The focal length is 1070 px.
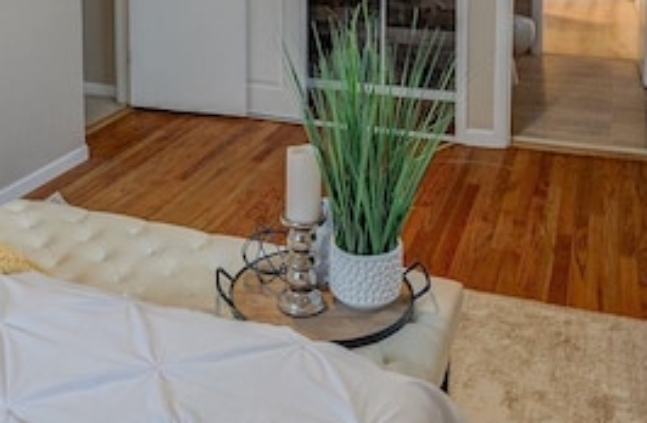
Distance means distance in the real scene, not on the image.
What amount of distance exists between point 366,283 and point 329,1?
378cm

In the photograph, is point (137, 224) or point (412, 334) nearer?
point (412, 334)

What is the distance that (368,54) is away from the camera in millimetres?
2015

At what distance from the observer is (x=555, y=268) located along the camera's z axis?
383 cm

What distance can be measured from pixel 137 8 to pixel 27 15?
1422 millimetres

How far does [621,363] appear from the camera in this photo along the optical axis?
311 cm

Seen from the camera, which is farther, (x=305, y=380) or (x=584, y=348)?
(x=584, y=348)

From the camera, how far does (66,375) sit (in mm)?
1559

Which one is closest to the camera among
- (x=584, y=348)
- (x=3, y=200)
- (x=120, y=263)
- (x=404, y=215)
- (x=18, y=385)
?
(x=18, y=385)

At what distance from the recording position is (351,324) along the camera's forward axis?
2.15m

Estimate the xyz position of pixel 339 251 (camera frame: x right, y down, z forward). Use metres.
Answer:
(0.03, 0.08, 2.20)

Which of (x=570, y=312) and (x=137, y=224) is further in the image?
(x=570, y=312)

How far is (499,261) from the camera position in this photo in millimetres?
3897

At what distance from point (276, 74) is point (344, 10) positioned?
503 millimetres

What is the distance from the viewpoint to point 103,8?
6.11 meters

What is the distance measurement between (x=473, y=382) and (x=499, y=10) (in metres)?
2.65

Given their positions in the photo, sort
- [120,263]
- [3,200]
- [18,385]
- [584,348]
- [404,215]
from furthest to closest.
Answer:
[3,200] > [584,348] > [120,263] > [404,215] > [18,385]

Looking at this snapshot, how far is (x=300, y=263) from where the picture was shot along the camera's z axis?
86.7 inches

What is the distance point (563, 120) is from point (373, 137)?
405cm

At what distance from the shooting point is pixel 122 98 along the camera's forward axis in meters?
6.04

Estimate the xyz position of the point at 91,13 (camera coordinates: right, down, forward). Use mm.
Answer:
(-1374, -1171, 6152)

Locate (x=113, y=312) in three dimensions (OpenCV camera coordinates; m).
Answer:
(-0.35, 0.17, 1.77)

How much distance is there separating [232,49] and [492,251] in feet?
7.42
